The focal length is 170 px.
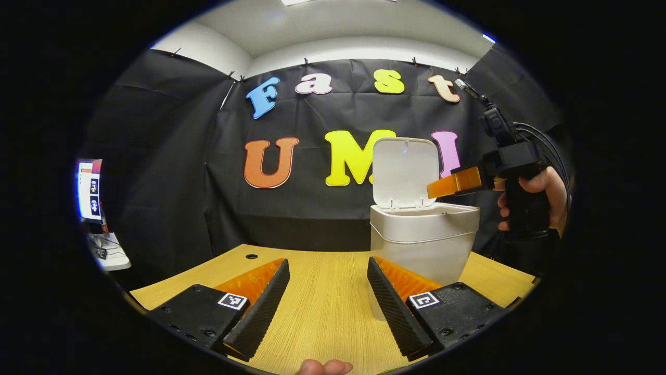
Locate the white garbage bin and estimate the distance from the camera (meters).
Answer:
(424, 237), 0.221 meters

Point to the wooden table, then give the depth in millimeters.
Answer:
(322, 307), 323 millimeters

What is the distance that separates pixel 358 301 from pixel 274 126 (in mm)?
993

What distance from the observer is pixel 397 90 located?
809 millimetres

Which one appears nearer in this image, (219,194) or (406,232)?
(406,232)

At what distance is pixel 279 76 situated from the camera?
2.749ft

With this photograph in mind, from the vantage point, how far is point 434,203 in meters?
0.41

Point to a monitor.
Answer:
(89, 190)

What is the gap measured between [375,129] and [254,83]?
36.40 inches

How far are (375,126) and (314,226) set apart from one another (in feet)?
2.20

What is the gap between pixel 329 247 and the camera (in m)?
0.78

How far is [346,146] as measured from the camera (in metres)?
0.82

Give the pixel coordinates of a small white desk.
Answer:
(112, 255)

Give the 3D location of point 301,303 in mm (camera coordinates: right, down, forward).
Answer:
(-76, 330, 335)

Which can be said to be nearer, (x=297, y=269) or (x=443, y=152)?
(x=297, y=269)

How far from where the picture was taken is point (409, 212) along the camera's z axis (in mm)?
394

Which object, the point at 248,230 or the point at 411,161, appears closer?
the point at 411,161

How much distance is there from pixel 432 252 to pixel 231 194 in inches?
36.32

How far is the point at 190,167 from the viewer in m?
0.66

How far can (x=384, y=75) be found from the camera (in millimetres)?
804

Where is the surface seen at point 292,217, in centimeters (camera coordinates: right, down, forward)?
(-18.7, 14.8, 79.2)
